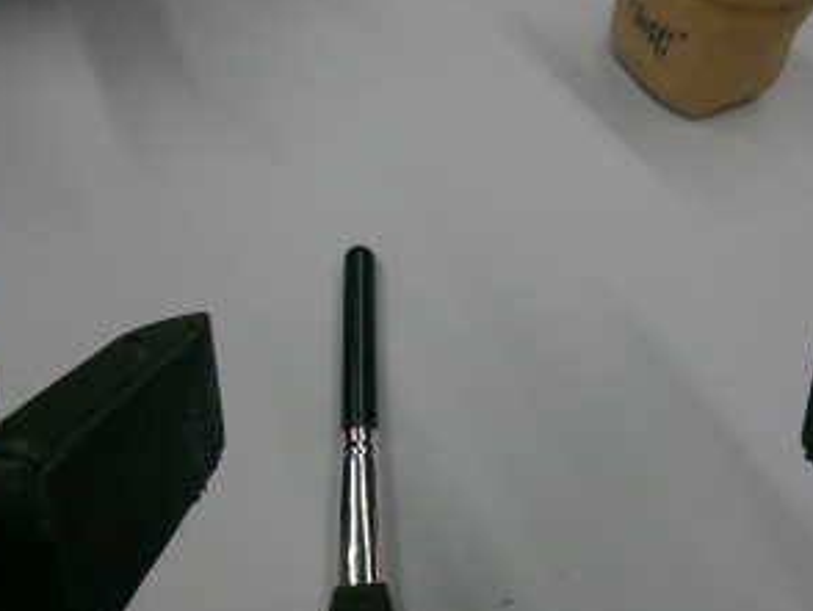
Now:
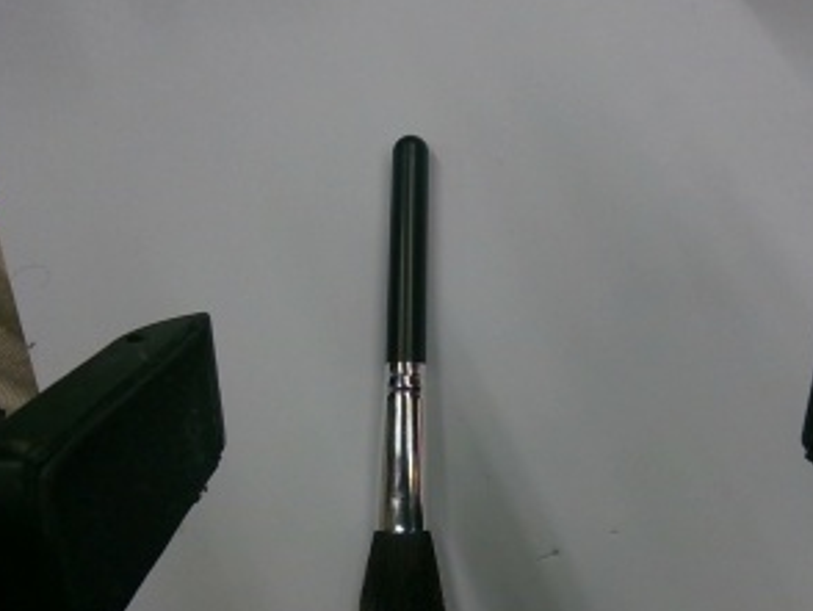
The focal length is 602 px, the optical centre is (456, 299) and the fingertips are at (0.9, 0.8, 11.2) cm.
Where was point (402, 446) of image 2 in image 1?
[357, 503]
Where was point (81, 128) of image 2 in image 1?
[70, 254]
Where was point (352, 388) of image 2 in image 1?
[308, 465]
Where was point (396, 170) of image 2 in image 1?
[347, 272]
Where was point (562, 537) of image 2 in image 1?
[513, 584]
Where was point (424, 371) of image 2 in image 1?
[376, 437]
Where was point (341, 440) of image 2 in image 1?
[299, 507]
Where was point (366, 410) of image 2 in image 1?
[322, 480]
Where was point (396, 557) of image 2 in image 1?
[355, 608]
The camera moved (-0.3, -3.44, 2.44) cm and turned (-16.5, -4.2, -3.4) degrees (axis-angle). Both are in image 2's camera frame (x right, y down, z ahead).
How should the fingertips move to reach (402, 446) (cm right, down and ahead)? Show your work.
Match in image 1: (357, 503)
Lens distortion: small
With the camera's turn undone = (357, 503) rotated by (16.5, 4.2, 3.4) degrees = (400, 317)
Parallax in y = 317 − 446 = -129 px
Pixels from centre = 317 − 299 = 18 px
Depth = (focal length × move down − pixels from centre × move ahead) / parallax = (602 × (-3.44) − 18 × 2.44) / (-129) = (-2070.88 − 43.92) / (-129) = -2114.8 / (-129) = 16.4 cm
Right of the camera = (x − centre x) × depth / focal length = (402 − 456) × 16.4 / 602 = -1.5 cm
Down from the camera = (y − centre y) × depth / focal length = (446 − 299) × 16.4 / 602 = 4.0 cm
Offset = (right, down, depth) − fingertips = (-1.5, 4.0, 16.4) − (0.9, 0.8, 11.2) = (-2.4, 3.2, 5.2) cm
If I closed now, would that point be between the fingertips? no
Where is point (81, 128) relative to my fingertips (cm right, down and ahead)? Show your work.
Match in image 1: (70, 254)
Lens distortion: small
With the camera's turn undone = (70, 254) rotated by (16.5, 4.2, 3.4) degrees = (114, 54)
Parallax in y = 54 − 128 = -74 px
Pixels from centre = 54 − 299 = -245 px
Depth = (focal length × move down − pixels from centre × move ahead) / parallax = (602 × (-3.44) − (-245) × 2.44) / (-74) = (-2070.88 − (-597.8)) / (-74) = -1473.08 / (-74) = 19.9 cm
Right of the camera = (x − centre x) × depth / focal length = (81 − 456) × 19.9 / 602 = -12.4 cm
Down from the camera = (y − centre y) × depth / focal length = (128 − 299) × 19.9 / 602 = -5.7 cm
Offset = (right, down, depth) − fingertips = (-12.4, -5.7, 19.9) − (0.9, 0.8, 11.2) = (-13.3, -6.5, 8.7) cm
If I closed now, would that point be between the fingertips? no
